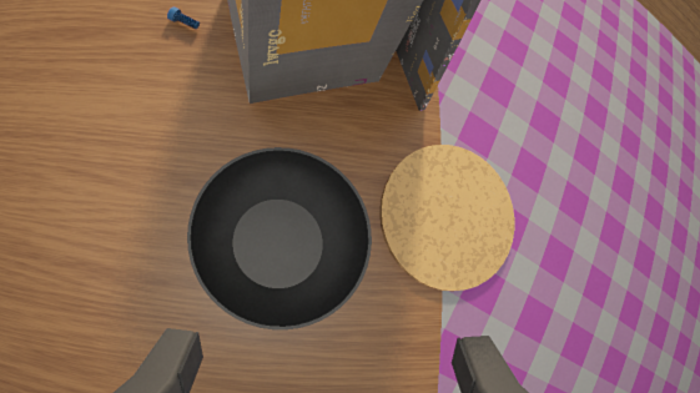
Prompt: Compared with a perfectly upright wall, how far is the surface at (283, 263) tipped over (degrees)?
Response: 90

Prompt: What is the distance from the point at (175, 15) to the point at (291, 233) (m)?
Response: 0.160

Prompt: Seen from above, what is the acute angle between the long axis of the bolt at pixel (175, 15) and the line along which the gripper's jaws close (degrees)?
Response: 27

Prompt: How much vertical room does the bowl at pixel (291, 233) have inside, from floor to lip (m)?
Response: 0.028

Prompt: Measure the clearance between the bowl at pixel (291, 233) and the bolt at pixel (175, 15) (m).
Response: 0.104

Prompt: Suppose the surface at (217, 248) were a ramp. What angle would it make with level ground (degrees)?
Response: 43

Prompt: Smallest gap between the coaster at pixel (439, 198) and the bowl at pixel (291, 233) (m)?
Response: 0.022

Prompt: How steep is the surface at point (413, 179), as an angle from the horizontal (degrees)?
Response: 0

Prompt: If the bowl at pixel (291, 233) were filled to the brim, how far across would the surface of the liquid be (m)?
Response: 0.086

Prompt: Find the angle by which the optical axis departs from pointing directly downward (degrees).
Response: 18

